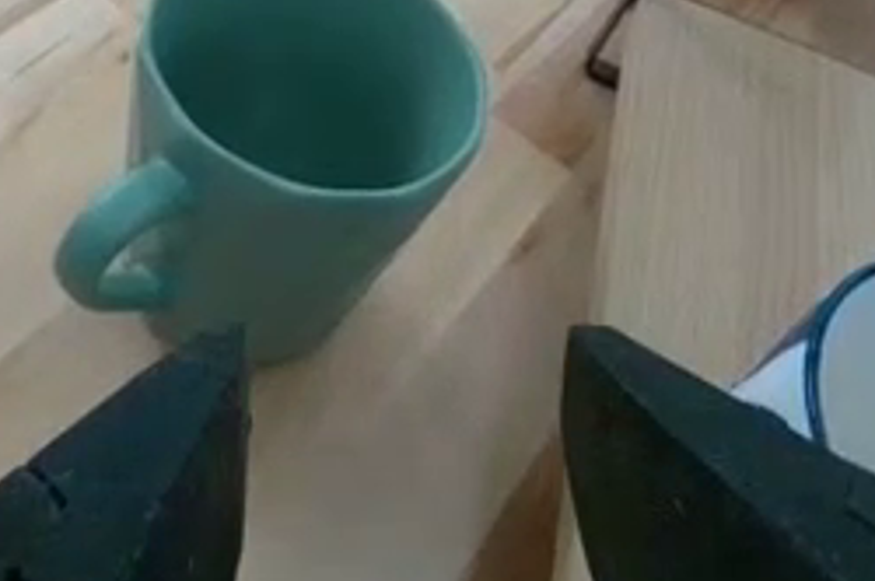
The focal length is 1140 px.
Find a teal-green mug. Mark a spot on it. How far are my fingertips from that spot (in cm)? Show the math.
Where the fingertips would meet: pixel (423, 379), depth ≈ 11.0 cm
Teal-green mug: pixel (295, 138), depth ≈ 35.4 cm
Forward = object depth - fingertip depth = 35.4 - 11.0 = 24.4 cm
Right of the fingertips ≈ -1.7 cm
Down from the fingertips ≈ -3.2 cm
Distance = √(forward² + right² + down²) = √(24.4² + (-1.7)² + (-3.2)²) = 24.7 cm
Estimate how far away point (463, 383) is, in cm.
35.2
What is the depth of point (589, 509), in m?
0.097
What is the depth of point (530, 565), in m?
0.321
